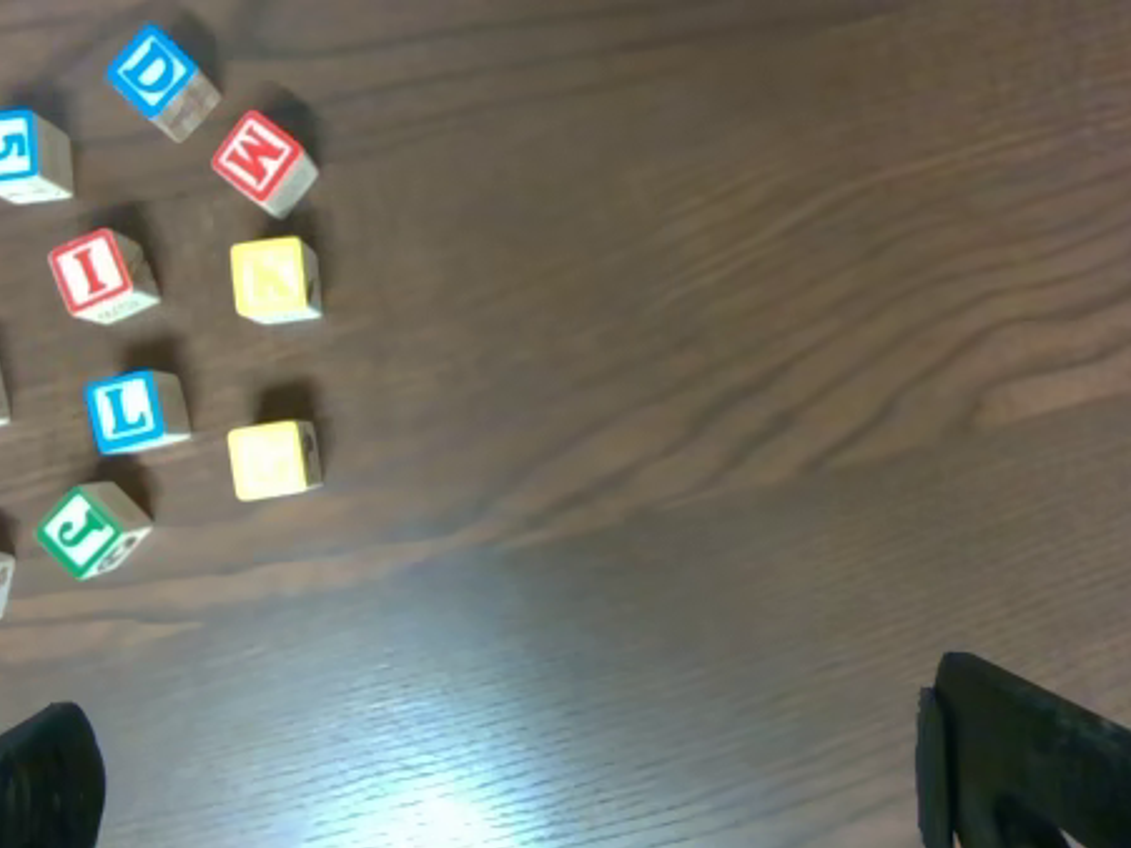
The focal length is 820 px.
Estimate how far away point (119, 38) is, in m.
0.38
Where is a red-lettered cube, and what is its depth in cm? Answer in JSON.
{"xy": [101, 267], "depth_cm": 34.8}
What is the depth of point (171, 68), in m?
0.34
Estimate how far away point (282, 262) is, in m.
0.34
